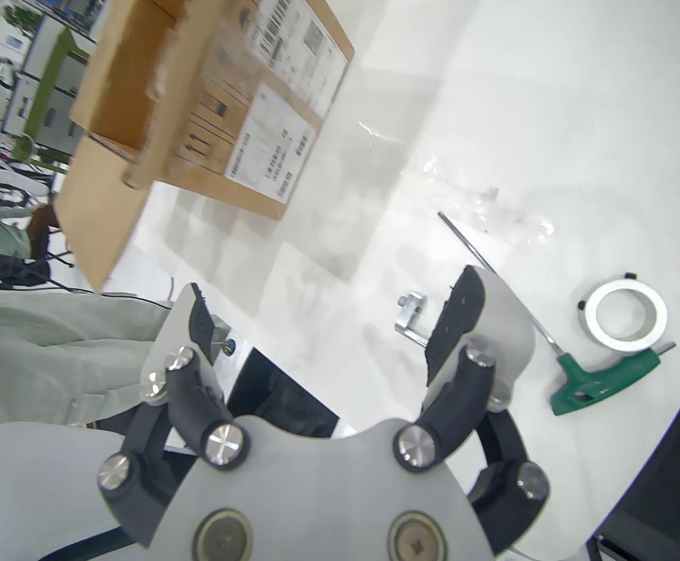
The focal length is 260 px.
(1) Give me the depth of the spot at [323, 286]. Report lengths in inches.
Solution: The camera is 12.1 inches from the spot at [323, 286].
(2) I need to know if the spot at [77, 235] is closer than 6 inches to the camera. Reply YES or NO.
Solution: NO
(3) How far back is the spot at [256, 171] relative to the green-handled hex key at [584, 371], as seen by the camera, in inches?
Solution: Just about 4.7 inches.
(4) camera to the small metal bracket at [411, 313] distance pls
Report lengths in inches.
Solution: It's 9.8 inches away.
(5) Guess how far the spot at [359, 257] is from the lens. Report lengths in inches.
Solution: 11.3 inches from the camera.
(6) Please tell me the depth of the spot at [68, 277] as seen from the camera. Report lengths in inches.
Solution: It's roughly 96.6 inches from the lens.
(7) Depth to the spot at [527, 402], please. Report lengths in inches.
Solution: 7.7 inches from the camera.
